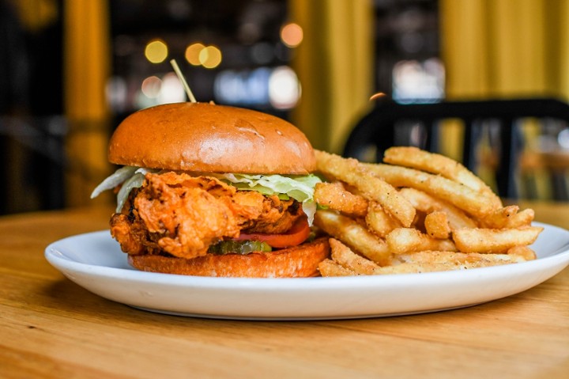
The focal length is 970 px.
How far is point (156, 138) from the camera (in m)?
0.534
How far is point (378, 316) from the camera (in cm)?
45.0
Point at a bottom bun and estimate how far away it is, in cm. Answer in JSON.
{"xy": [242, 263], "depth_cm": 52.0}
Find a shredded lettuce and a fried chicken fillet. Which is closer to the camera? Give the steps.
Shredded lettuce: at (233, 179), depth ≈ 53.7 cm
Fried chicken fillet: at (194, 214), depth ≈ 47.8 cm
Comparison: 47.8 < 53.7
Answer: fried chicken fillet
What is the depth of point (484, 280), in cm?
44.8
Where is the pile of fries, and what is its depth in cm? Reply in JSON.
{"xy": [414, 217], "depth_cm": 54.1}
